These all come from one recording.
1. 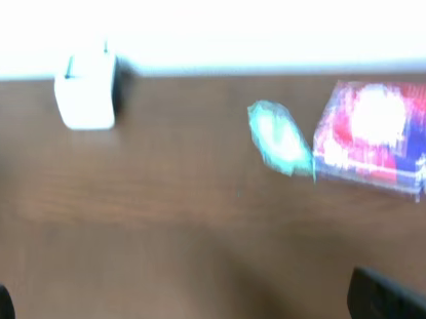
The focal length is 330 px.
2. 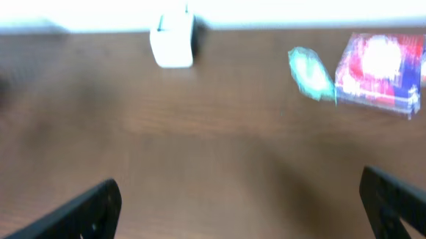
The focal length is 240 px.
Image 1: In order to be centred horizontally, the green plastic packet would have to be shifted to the left.
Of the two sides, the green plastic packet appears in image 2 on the right.
